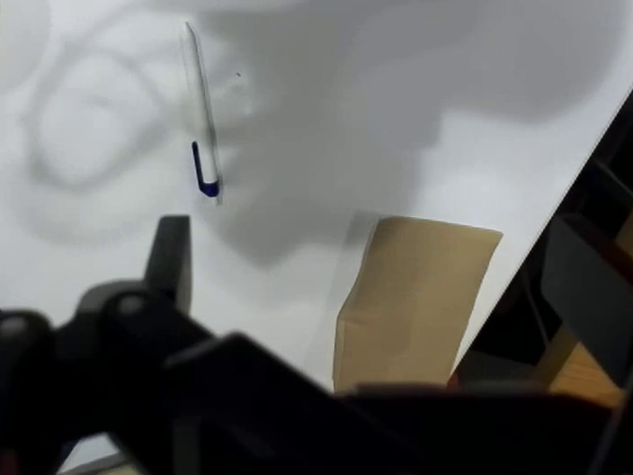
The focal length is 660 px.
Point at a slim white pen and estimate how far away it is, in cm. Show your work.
Pixel: (203, 147)
Endpoints: (191, 29), (208, 196)
Size in pixels = √((208 − 191)² + (196 − 29)²) = 168 px
True size ≈ 12.8 cm
Depth = focal length × true size / size in pixels = 660 × 12.8 / 168 = 50.3 cm
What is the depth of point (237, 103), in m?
0.484
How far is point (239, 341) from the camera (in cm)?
9.8
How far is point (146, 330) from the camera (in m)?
0.108
